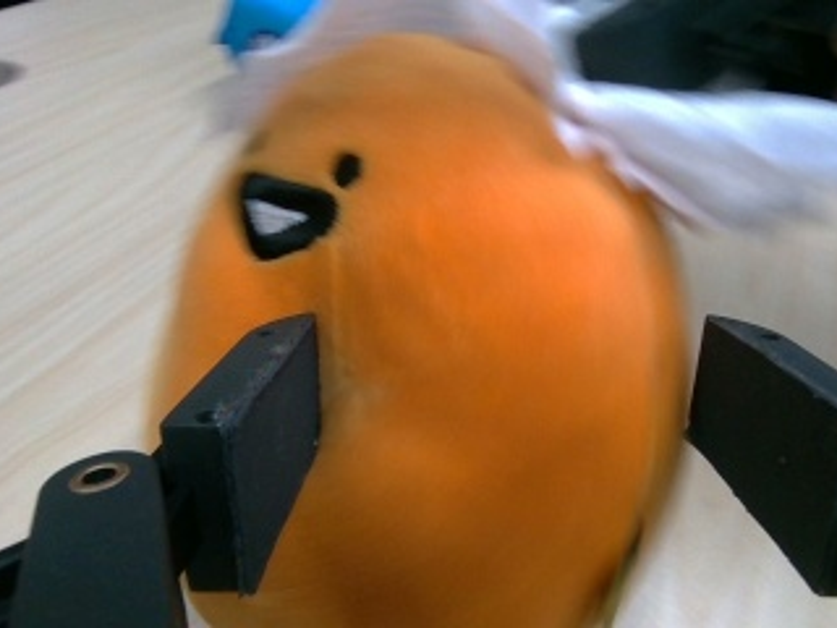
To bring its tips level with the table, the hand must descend 0.079 m.
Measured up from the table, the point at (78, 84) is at 0.000 m.
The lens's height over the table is 0.163 m.
